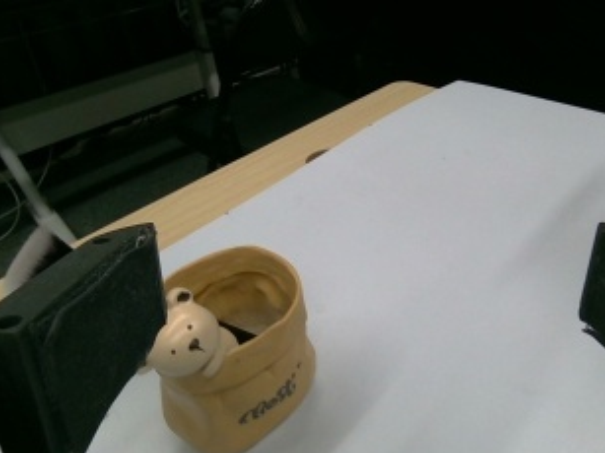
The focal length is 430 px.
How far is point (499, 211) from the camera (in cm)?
36.7
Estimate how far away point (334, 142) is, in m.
0.51
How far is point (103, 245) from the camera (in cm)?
8.1
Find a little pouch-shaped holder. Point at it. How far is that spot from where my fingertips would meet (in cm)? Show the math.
Where the fingertips would meet: pixel (381, 244), depth ≈ 11.2 cm
Little pouch-shaped holder: pixel (243, 367), depth ≈ 18.5 cm
Ahead = object depth − fingertip depth = 18.5 − 11.2 = 7.3 cm
Right of the fingertips ≈ -5.3 cm
Down from the fingertips ≈ 5.5 cm
Total distance = √(ahead² + right² + down²) = √(7.3² + (-5.3)² + 5.5²) = 10.6 cm
